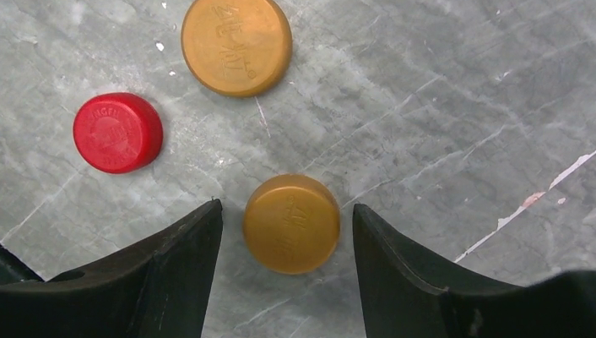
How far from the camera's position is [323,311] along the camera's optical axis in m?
0.167

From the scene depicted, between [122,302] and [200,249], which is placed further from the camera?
[200,249]

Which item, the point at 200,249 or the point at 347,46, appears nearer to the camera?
the point at 200,249

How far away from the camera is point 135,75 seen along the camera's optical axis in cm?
14.6

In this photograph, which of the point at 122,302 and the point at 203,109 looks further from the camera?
the point at 203,109

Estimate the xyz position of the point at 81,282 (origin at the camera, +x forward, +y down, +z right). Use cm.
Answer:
(6.9, 2.1, -4.1)

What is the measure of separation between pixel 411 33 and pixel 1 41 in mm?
162

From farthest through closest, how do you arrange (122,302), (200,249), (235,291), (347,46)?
(235,291) > (347,46) > (200,249) > (122,302)

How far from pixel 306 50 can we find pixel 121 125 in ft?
0.252

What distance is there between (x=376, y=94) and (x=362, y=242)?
59 mm

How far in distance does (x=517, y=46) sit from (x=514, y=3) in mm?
15

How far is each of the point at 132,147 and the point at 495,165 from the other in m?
0.145

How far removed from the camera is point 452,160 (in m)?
0.149

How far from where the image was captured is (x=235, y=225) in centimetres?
15.9

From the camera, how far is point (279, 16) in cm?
13.0

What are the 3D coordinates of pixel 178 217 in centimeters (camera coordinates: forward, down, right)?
(16.0, 2.1, -5.2)

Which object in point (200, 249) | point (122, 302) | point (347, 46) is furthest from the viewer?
point (347, 46)

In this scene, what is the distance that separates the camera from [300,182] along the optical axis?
147 millimetres

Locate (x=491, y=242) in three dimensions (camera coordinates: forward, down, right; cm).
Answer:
(15.6, 3.1, 8.3)

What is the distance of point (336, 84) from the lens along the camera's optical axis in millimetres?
144

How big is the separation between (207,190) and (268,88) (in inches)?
2.01

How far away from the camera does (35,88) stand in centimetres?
14.9

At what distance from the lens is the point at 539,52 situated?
0.138 m
